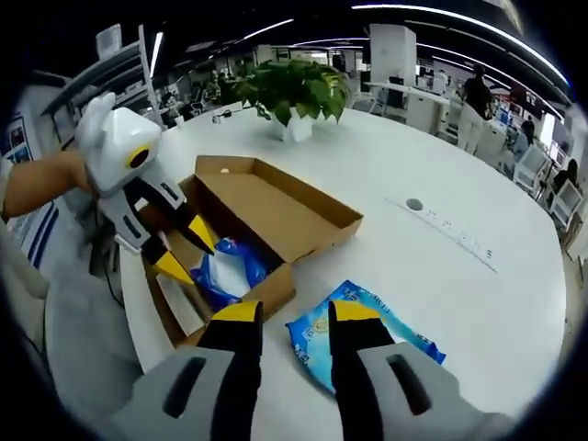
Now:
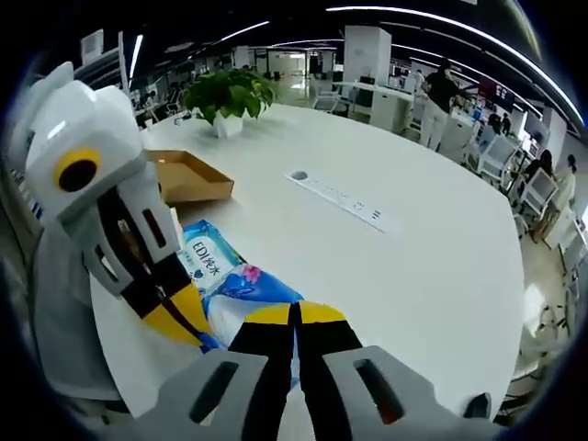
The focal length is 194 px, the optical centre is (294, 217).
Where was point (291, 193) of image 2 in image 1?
[414, 228]
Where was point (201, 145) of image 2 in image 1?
[264, 150]
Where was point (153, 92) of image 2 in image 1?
[175, 91]
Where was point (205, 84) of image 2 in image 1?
[275, 73]
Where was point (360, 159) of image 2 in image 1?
[454, 183]
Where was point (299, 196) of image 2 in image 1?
[426, 233]
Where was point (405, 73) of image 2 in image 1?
[430, 72]
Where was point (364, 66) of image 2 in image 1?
[392, 66]
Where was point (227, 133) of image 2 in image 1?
[295, 137]
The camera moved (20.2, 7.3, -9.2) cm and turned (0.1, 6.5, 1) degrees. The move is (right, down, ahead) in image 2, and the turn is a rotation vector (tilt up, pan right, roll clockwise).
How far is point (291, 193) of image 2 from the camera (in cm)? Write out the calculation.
Match in image 1: (414, 228)
Lens distortion: too large to triangulate
Estimated depth ≈ 43.0 cm
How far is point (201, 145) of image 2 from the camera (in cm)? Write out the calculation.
Match in image 1: (264, 150)
Lens distortion: too large to triangulate
Estimated depth ≈ 67.5 cm
